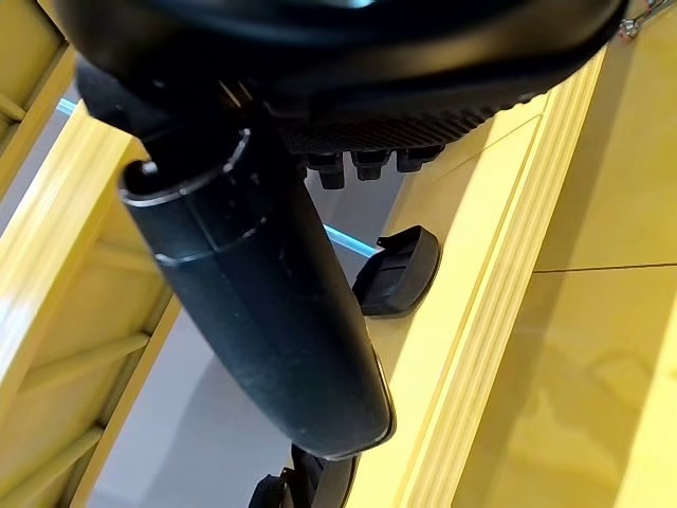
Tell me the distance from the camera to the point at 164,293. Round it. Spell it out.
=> sixty-seven centimetres
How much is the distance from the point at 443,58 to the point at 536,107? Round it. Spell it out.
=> forty centimetres
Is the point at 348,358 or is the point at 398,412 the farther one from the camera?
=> the point at 398,412
